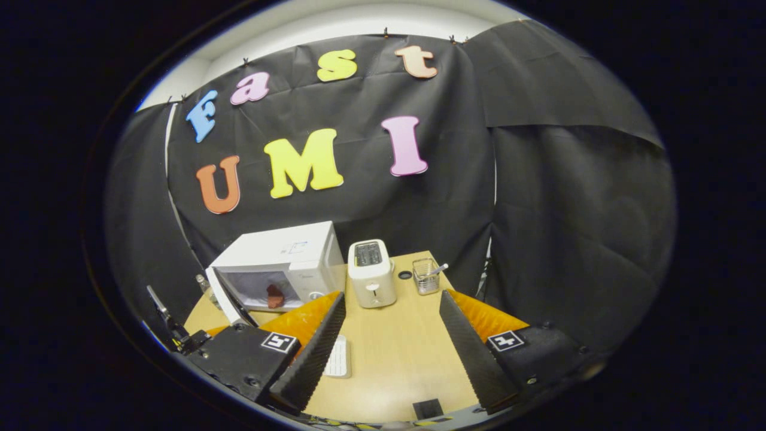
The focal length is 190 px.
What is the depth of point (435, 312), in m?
0.51
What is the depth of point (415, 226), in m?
0.93
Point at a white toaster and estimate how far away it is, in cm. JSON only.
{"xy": [371, 265], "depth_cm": 55.1}
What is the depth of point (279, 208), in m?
0.82
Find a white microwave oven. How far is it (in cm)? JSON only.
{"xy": [288, 259], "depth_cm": 44.9}
